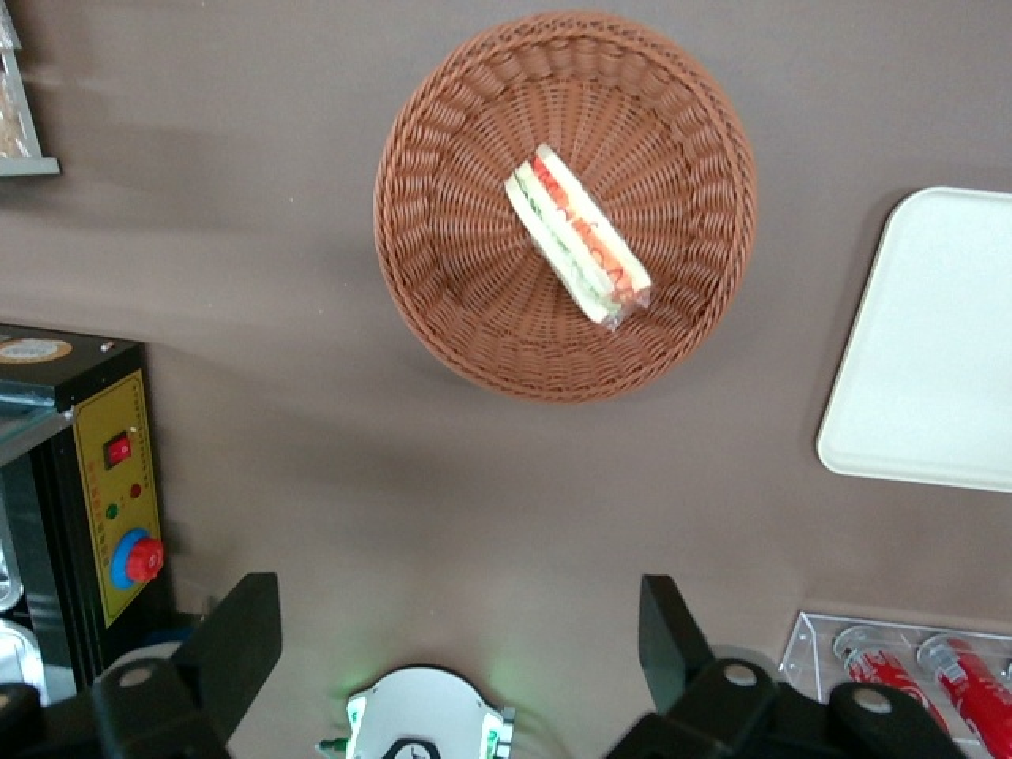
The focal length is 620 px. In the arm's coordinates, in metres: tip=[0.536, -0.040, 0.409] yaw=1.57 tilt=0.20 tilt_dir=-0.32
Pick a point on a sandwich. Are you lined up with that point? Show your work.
Sandwich: at (577, 239)
Where the gripper would land: (521, 288)
Gap right in the picture ≈ 0.044 m
Gap up in the picture ≈ 0.050 m
Picture right, in the arm's axes = (cos(yaw), sin(yaw)) = (cos(1.57), sin(1.57)) = (0.001, 1.000)
Picture up, in the arm's axes = (-sin(yaw), cos(yaw)) = (-1.000, 0.001)
Move = gap right × picture right + gap up × picture up = 0.044 × (0.001, 1.000) + 0.050 × (-1.000, 0.001) = (-0.050, 0.044) m
Target = tip + move = (0.536, -0.040) + (-0.050, 0.044) = (0.486, 0.004) m
Distance to move = √((-0.050)² + 0.044²) = 0.067 m
Lined up (within 0.02 m)? 0.067 ≥ 0.02, so no
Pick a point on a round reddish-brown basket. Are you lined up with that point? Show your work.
Round reddish-brown basket: at (443, 239)
Where the gripper would land: (521, 288)
Gap right in the picture ≈ -0.066 m
Gap up in the picture ≈ 0.042 m
Picture right, in the arm's axes = (cos(yaw), sin(yaw)) = (cos(1.57), sin(1.57)) = (0.001, 1.000)
Picture up, in the arm's axes = (-sin(yaw), cos(yaw)) = (-1.000, 0.001)
Move = gap right × picture right + gap up × picture up = -0.066 × (0.001, 1.000) + 0.042 × (-1.000, 0.001) = (-0.042, -0.066) m
Target = tip + move = (0.536, -0.040) + (-0.042, -0.066) = (0.494, -0.106) m
Distance to move = √((-0.042)² + (-0.066)²) = 0.078 m
Lined up (within 0.02 m)? 0.078 ≥ 0.02, so no
